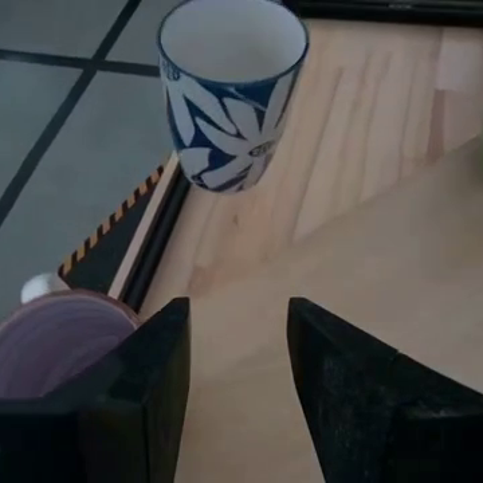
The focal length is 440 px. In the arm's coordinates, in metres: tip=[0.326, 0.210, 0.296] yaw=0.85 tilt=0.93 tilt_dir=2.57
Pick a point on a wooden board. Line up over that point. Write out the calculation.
Wooden board: pixel (482, 279)
Spot straight below the gripper: (283, 430)
Error right in the image ≈ 0.126 m
Error up in the image ≈ 0.079 m
Image right, in the arm's axes = (cos(yaw), sin(yaw)) = (cos(0.85), sin(0.85)) = (0.660, 0.751)
Image up, in the arm's axes = (-sin(yaw), cos(yaw)) = (-0.751, 0.660)
Move = error right * image right + error up * image up = 0.126 * (0.660, 0.751) + 0.079 * (-0.751, 0.660) = (0.024, 0.147) m
Goal = tip + move = (0.326, 0.210) + (0.024, 0.147) = (0.350, 0.357) m
Distance to move = sqrt(0.024^2 + 0.147^2) = 0.149 m
Lined up before the move (within 0.02 m)? 0.149 >= 0.02, so no
